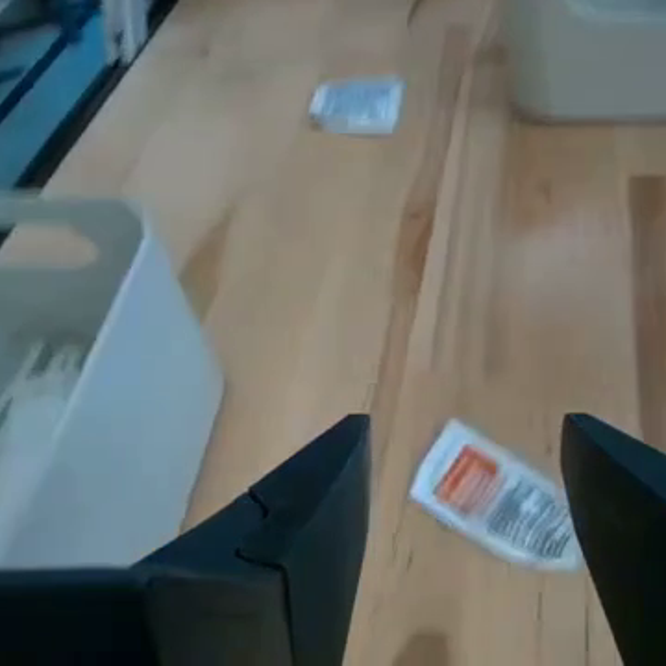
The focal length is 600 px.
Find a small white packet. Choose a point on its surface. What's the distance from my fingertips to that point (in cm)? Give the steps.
Where the fingertips would meet: at (476, 435), depth ≈ 10.9 cm
Small white packet: at (491, 498), depth ≈ 20.2 cm
Forward = object depth − fingertip depth = 20.2 − 10.9 = 9.3 cm
Right of the fingertips ≈ 1.4 cm
Down from the fingertips ≈ 3.7 cm
Total distance = √(forward² + right² + down²) = √(9.3² + 1.4² + 3.7²) = 10.1 cm
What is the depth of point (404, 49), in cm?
36.9
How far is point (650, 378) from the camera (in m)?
0.22
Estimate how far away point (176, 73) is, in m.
0.39
